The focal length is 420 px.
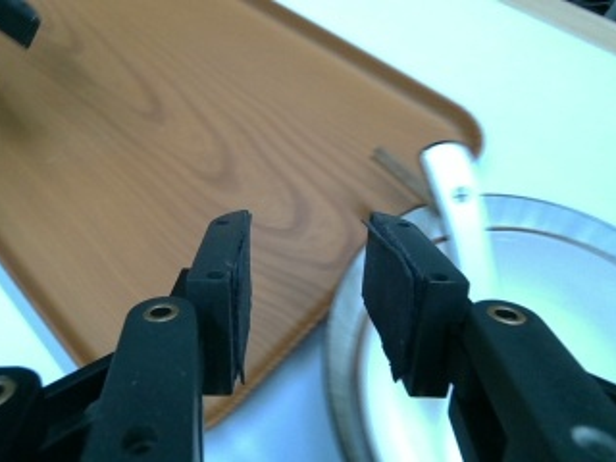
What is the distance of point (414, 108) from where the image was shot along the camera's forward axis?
291mm

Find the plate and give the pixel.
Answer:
(597,260)

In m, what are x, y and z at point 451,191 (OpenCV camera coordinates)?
(0.048, -0.013, 0.146)

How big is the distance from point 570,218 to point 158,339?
0.219 m

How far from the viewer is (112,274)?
0.206m

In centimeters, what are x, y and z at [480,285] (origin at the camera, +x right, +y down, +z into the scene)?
(5.8, 1.9, 14.7)

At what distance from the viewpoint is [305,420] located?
0.592 ft

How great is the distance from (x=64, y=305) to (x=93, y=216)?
53 mm

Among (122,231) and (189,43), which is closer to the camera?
(122,231)

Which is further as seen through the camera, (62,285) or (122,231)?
(122,231)

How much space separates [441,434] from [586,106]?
26.6cm

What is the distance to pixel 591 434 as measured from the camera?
50 millimetres

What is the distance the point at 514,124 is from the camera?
29.5cm

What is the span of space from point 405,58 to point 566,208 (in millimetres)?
168

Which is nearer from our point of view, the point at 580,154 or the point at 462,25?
the point at 580,154

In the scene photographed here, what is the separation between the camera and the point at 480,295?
0.147 meters

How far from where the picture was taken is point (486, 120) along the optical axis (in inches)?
11.59

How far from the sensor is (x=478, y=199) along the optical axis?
0.488 feet
